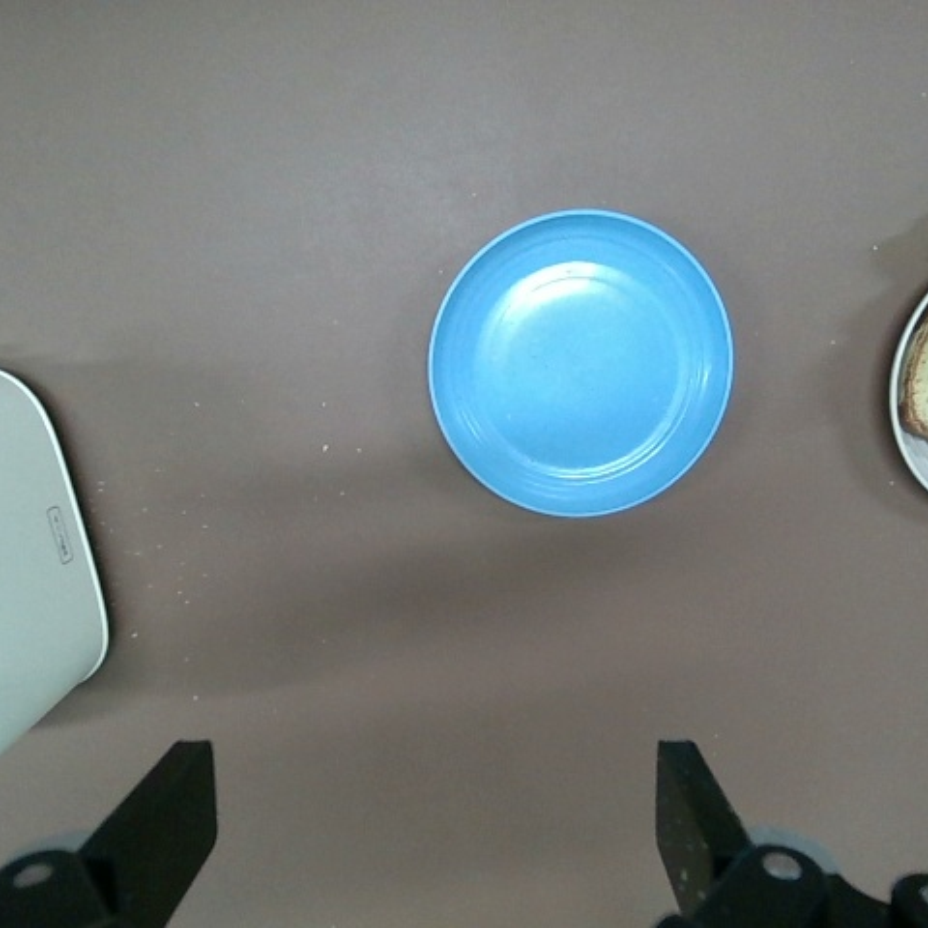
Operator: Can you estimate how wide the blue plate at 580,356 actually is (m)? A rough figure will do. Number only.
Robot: 0.20
